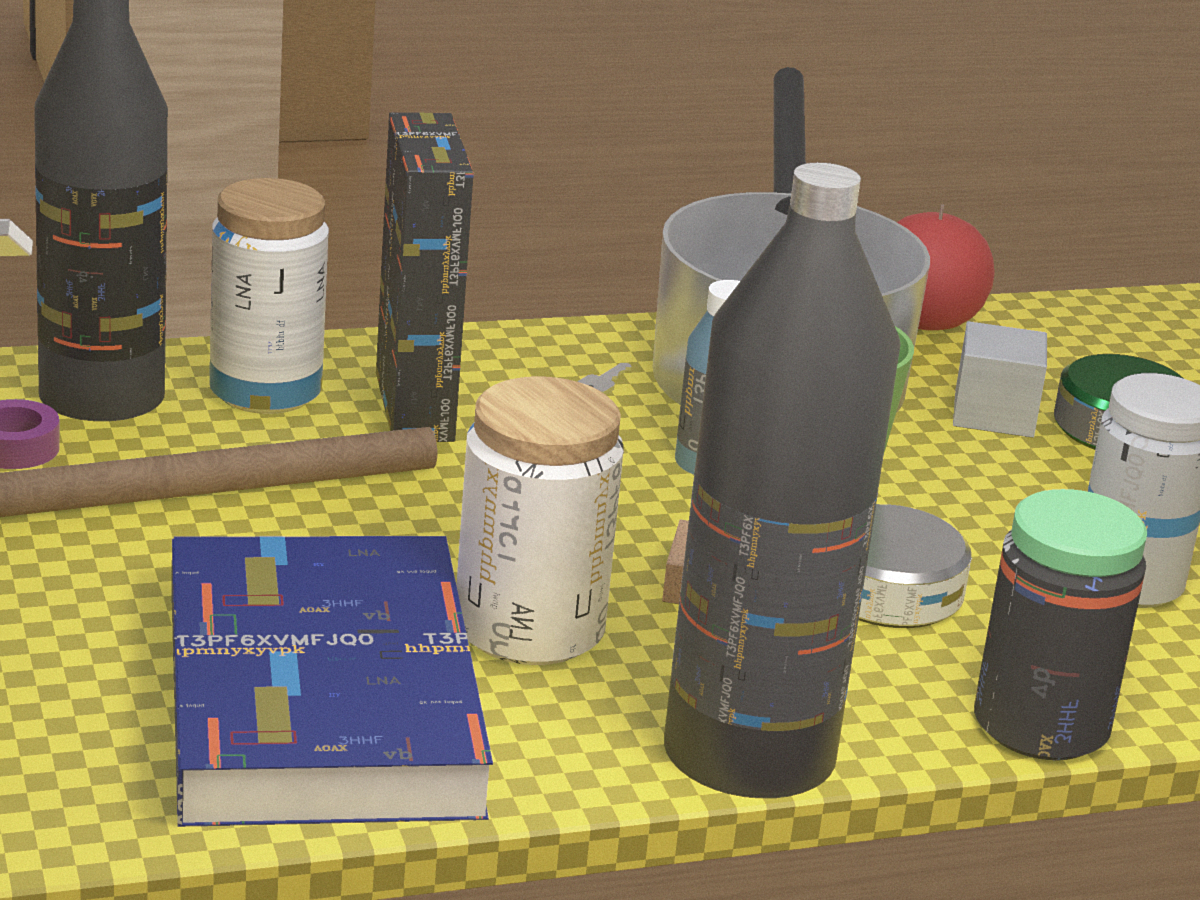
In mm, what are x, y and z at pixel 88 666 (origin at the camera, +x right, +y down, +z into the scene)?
(-261, 111, 1348)

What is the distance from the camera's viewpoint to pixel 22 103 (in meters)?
4.03

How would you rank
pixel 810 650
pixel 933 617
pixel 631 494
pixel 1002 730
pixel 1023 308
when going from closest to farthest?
pixel 810 650 → pixel 1002 730 → pixel 933 617 → pixel 631 494 → pixel 1023 308

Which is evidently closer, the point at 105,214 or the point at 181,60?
the point at 105,214

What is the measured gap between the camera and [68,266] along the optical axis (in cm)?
153.8

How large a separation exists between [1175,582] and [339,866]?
52.7 cm

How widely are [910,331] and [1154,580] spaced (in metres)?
0.26

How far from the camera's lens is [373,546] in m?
1.42

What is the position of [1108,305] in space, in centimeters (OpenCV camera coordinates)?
(35.9, -10.2, 186.7)

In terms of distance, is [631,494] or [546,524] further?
[631,494]

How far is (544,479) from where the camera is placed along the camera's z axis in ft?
4.35

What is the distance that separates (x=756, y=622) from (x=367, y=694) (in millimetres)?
195

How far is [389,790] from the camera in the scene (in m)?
1.25

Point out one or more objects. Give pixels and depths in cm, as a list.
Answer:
- bottle (783, 504): 121.9 cm

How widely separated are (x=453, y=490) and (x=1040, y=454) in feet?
1.24

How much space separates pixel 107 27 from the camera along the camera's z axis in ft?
4.90

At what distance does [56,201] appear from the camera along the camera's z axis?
1.52m

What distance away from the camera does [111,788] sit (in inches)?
49.50
